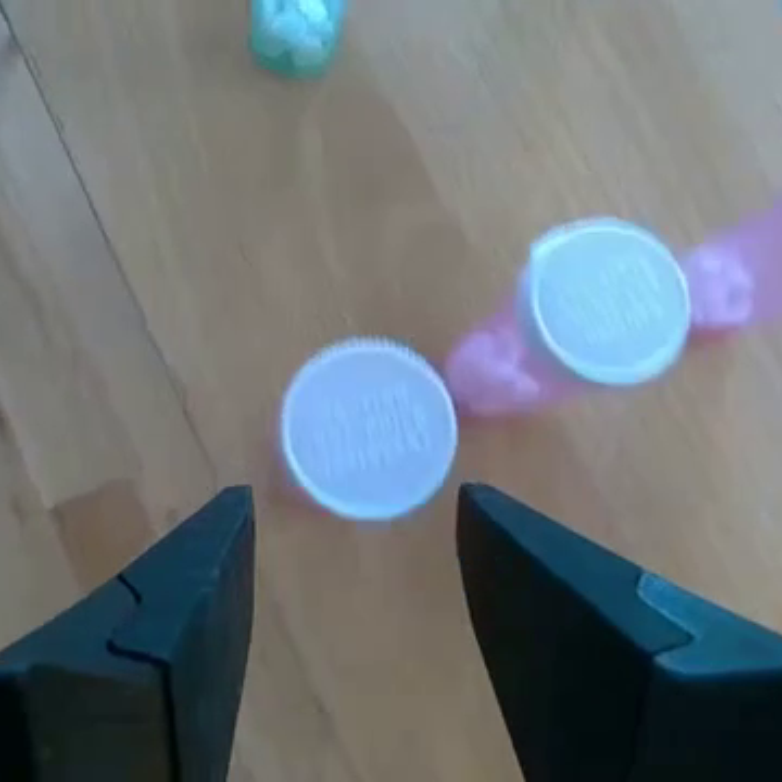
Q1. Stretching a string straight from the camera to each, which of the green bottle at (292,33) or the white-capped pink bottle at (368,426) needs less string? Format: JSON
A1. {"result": "the white-capped pink bottle"}

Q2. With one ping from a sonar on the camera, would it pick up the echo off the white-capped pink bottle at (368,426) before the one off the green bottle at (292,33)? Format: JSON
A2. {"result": "yes"}

